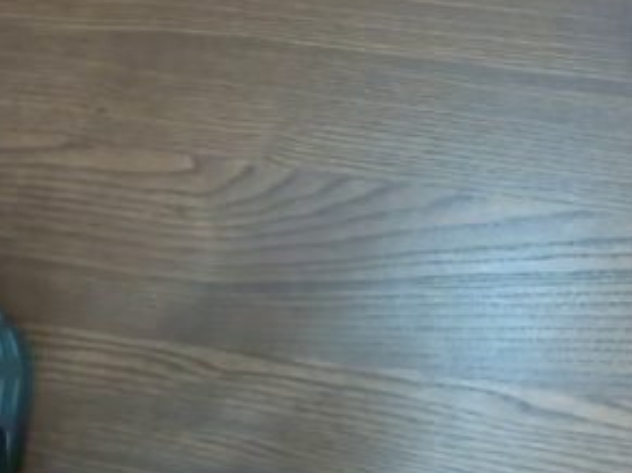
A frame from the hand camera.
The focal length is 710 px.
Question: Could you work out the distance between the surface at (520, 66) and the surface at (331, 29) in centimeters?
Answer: about 13.3 cm

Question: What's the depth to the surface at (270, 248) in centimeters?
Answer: about 46.7 cm

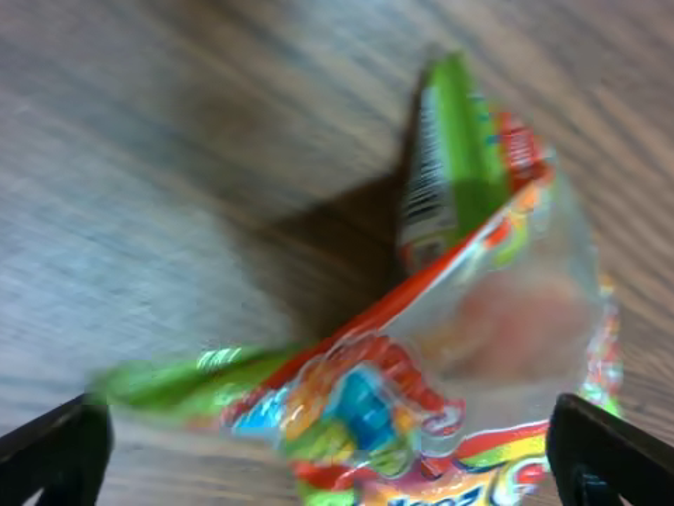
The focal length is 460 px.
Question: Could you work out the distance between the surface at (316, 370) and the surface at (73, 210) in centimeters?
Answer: about 8.1 cm

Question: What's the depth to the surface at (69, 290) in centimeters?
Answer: about 13.6 cm

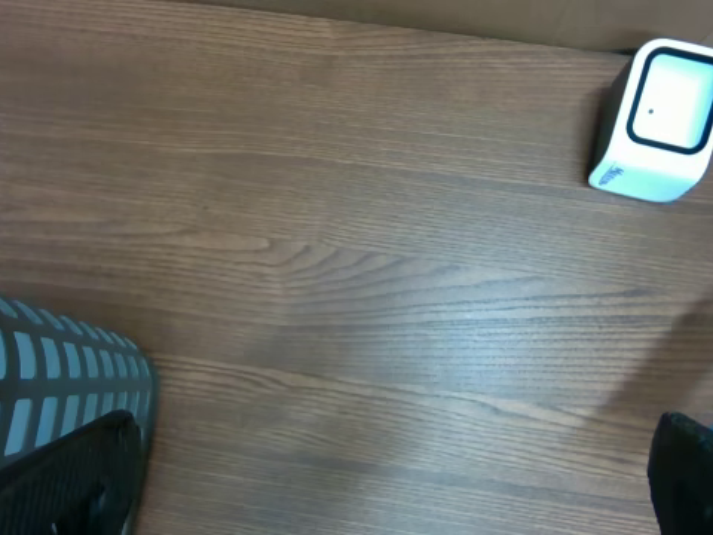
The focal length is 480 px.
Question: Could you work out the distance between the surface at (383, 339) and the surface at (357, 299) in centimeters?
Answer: about 4.6 cm

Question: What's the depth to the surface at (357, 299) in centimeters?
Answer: about 46.4 cm

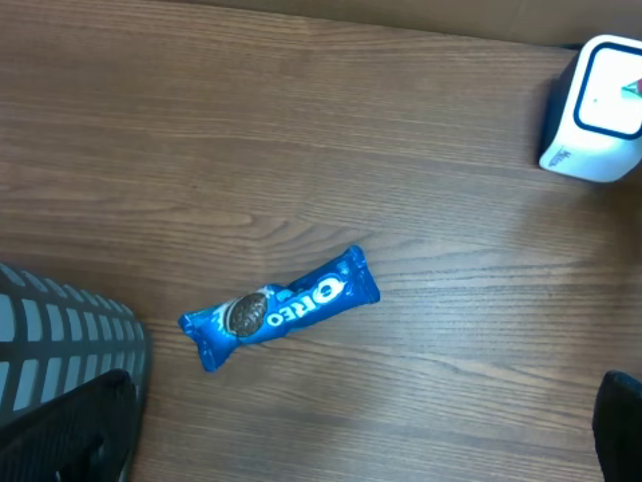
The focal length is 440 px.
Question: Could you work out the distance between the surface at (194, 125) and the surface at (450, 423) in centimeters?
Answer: about 42.4 cm

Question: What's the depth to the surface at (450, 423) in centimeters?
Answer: about 42.4 cm

